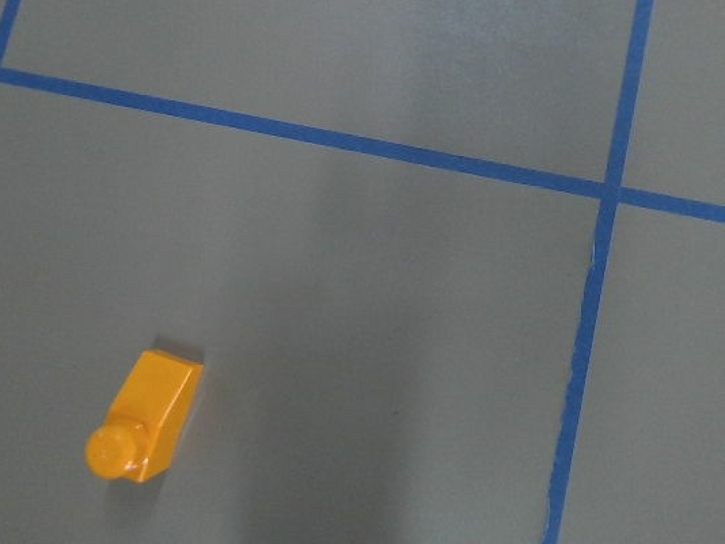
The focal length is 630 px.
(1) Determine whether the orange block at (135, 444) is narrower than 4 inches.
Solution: yes
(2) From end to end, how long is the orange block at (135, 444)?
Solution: 2.7 inches
